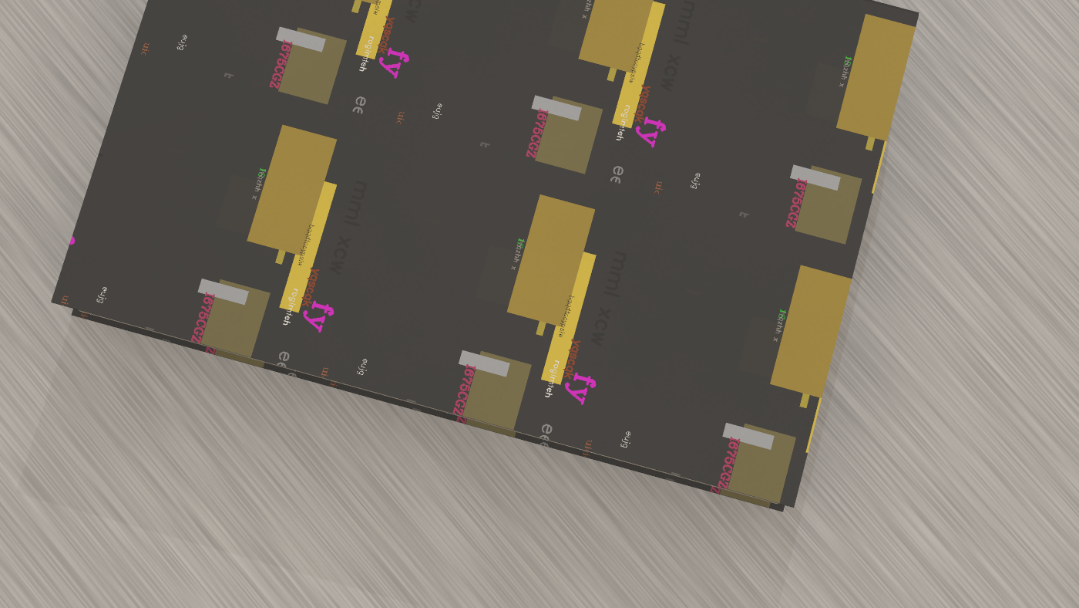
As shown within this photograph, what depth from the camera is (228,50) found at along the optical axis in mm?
485

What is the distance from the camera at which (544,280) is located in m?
0.47

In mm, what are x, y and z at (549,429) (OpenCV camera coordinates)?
(3, 31, 469)

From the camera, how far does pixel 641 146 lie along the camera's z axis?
18.93 inches

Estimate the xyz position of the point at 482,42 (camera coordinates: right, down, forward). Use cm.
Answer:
(-1.5, -6.8, 48.5)

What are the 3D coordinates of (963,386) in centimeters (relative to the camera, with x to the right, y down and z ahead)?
(11.1, 2.2, 49.3)

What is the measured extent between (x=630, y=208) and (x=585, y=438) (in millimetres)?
60

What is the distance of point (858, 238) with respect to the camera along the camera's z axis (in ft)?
1.57

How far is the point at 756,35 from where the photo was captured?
486 millimetres

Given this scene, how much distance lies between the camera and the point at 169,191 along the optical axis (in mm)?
479

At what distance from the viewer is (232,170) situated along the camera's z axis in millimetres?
480

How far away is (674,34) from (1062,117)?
0.11m

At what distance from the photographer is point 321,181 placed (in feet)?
1.57

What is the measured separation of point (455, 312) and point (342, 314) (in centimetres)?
2.9

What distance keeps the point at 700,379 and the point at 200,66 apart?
0.15 meters

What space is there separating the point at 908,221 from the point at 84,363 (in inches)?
8.70

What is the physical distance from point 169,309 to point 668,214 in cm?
12.9

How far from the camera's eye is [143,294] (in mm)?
475
